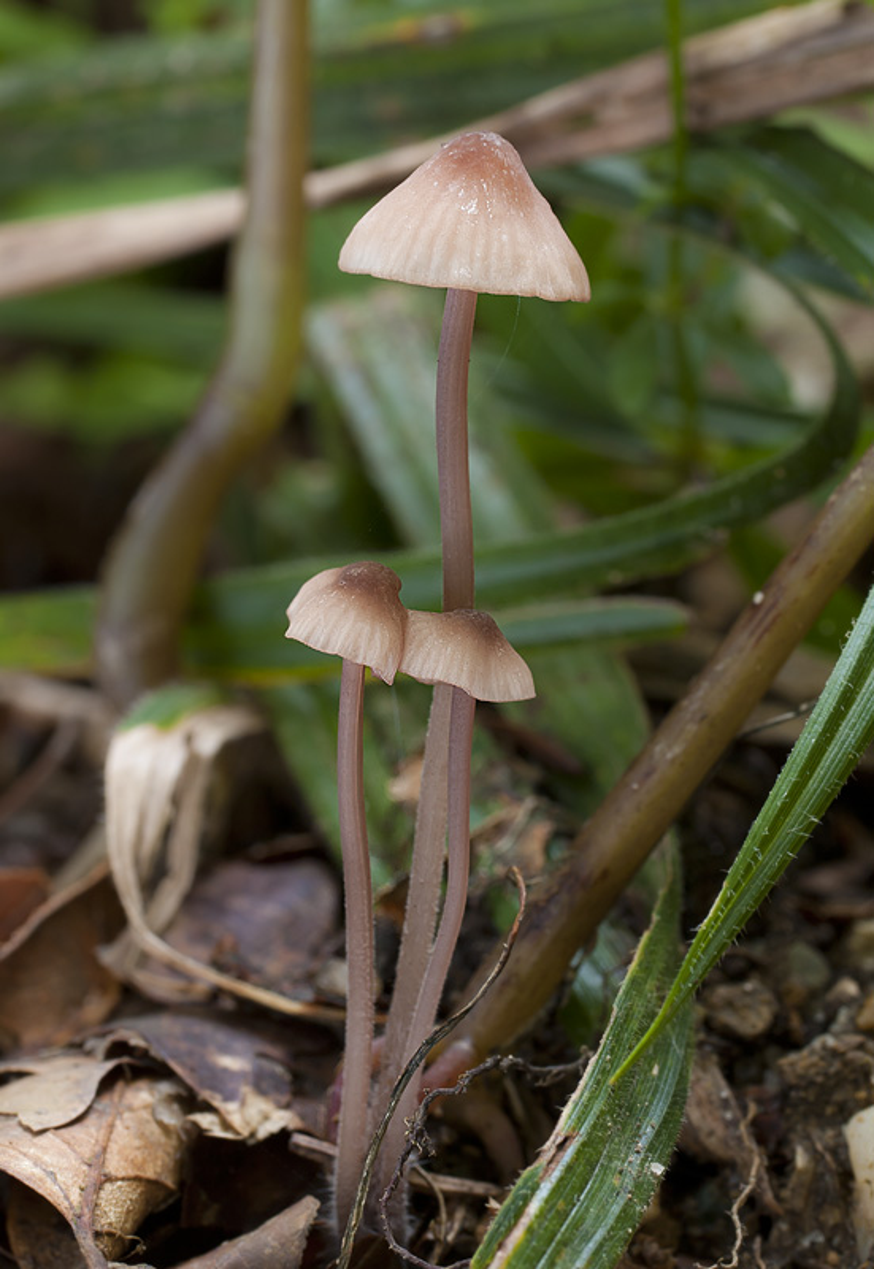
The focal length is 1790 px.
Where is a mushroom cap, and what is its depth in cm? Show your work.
Pixel: (470, 227)
Opposite edges: (362, 218), (571, 243)
Size in the image = sqrt((571 - 362)^2 + (243 - 218)^2) = 210 px
Actual size: about 1.5 cm
Depth = focal length * actual size / size in the image = 1790 * 1.5 / 210 = 12.8 cm
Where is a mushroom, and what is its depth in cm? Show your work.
Pixel: (467, 259)
Opposite edges: (379, 1100), (475, 132)
Size in the image = sqrt((475 - 379)^2 + (1100 - 132)^2) = 973 px
Actual size: about 7.0 cm
Depth = focal length * actual size / size in the image = 1790 * 7.0 / 973 = 12.9 cm
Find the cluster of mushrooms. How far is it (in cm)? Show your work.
Pixel: (446, 647)
Opposite edges: (343, 1226), (478, 132)
Size in the image = sqrt((478 - 343)^2 + (1226 - 132)^2) = 1102 px
Actual size: about 8.2 cm
Depth = focal length * actual size / size in the image = 1790 * 8.2 / 1102 = 13.3 cm
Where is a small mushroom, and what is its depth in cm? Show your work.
Pixel: (362, 641)
Opposite edges: (343, 1222), (352, 565)
Size in the image = sqrt((352 - 343)^2 + (1222 - 565)^2) = 657 px
Actual size: about 5.0 cm
Depth = focal length * actual size / size in the image = 1790 * 5.0 / 657 = 13.6 cm
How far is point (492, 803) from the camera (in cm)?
18.6
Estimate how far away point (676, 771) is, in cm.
15.2
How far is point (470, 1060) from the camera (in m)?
0.150
